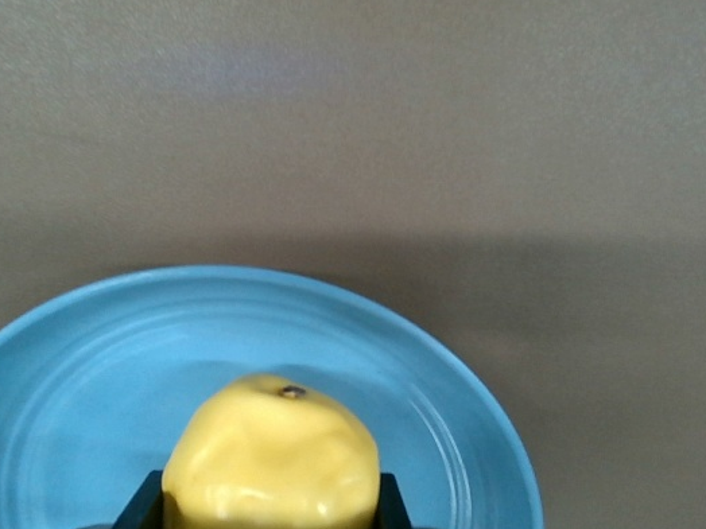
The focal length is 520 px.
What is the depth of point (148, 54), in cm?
14.3
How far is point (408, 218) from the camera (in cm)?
15.5
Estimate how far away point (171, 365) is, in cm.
16.3
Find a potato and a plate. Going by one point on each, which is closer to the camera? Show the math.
Potato: pixel (270, 502), depth: about 12.2 cm
Plate: pixel (37, 401), depth: about 16.3 cm
Comparison: 12.2 < 16.3
Answer: potato
